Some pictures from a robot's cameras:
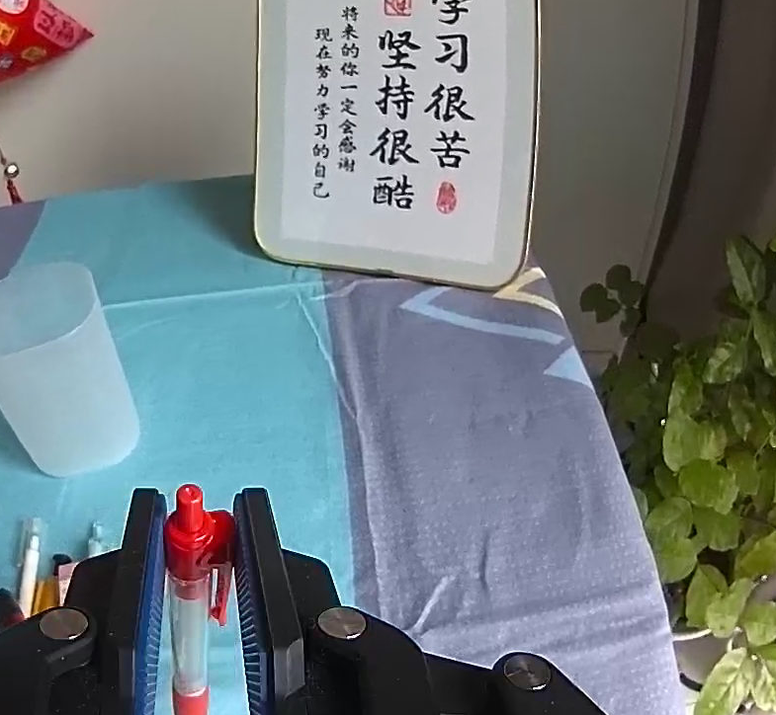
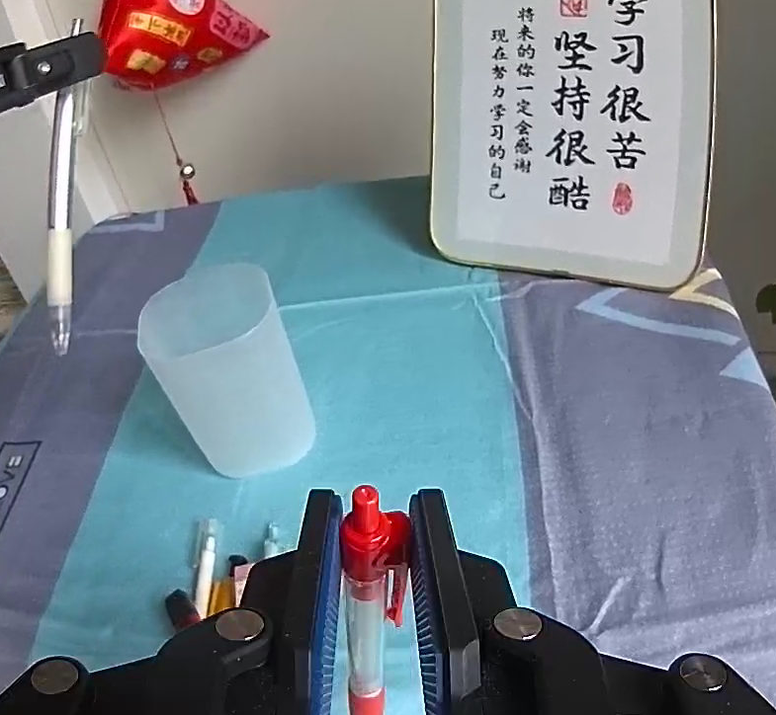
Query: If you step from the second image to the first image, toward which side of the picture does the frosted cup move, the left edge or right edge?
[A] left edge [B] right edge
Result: [A]
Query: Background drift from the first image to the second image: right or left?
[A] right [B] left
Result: [A]
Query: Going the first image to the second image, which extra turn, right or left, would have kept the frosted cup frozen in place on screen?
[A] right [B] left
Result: [A]
